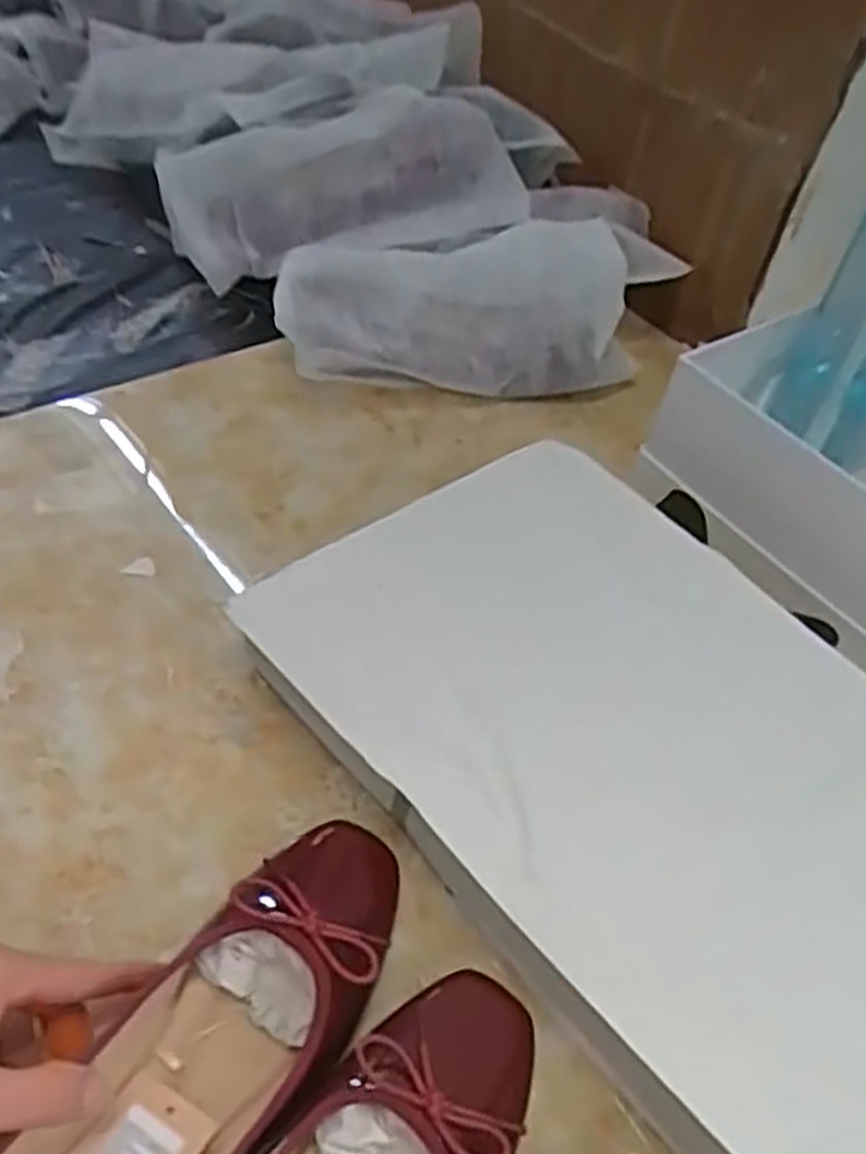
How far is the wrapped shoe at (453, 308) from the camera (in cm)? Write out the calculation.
Edges: (277, 328), (625, 306)
Actual size across the line of sight ≈ 27.9 cm
Size in pixels = √((625 − 277)² + (328 − 306)²) = 349 px
Focal length ≈ 910 px
Distance from the camera = focal length × actual size ÷ size in pixels = 910 × 27.9 ÷ 349 = 72.7 cm
